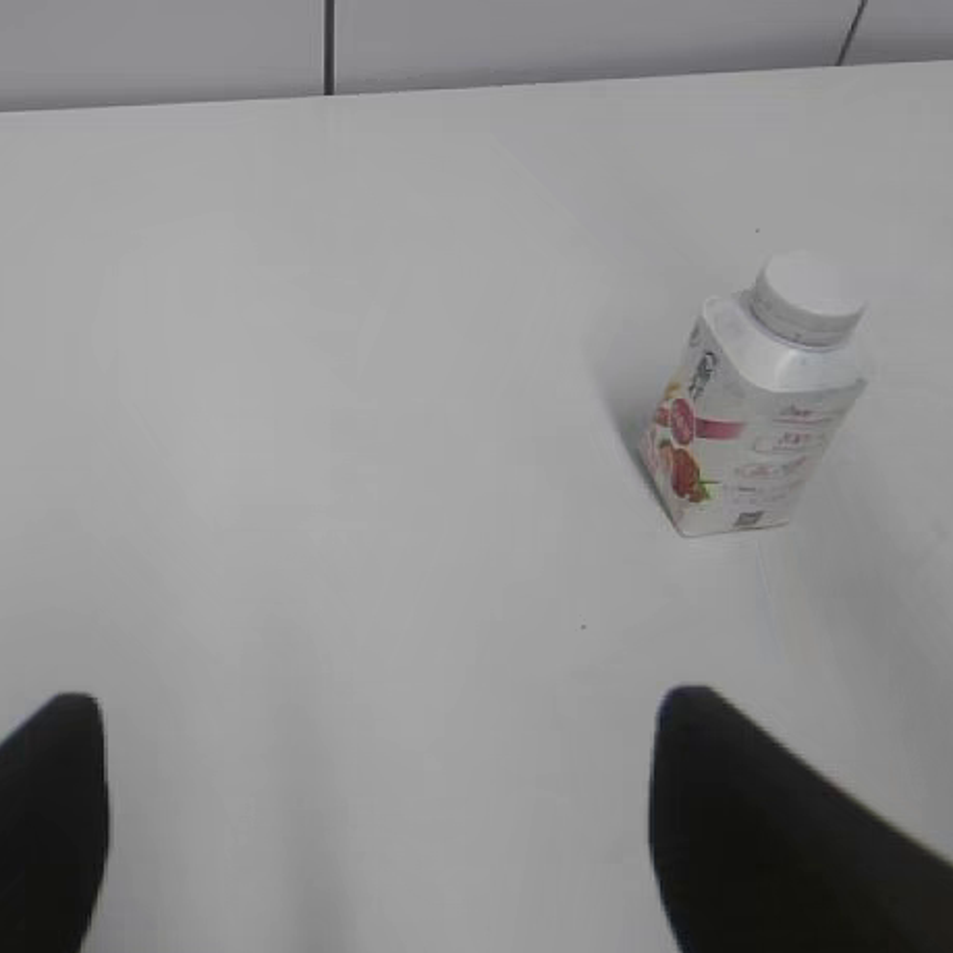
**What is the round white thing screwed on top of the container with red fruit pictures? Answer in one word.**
Cap

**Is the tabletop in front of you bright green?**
No, the tabletop is a plain pale grey or white.

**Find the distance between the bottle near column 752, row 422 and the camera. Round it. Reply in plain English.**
Around 11 inches.

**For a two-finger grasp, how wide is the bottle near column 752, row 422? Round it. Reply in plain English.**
I'd put it at 2 inches.

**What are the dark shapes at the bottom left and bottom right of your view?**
They look like the fingers of my gripper.

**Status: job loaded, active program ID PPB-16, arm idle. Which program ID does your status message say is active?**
The active program ID is PPB-16.

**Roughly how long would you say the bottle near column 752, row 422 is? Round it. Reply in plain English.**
I'd put the bottle near column 752, row 422 at 3 inches.

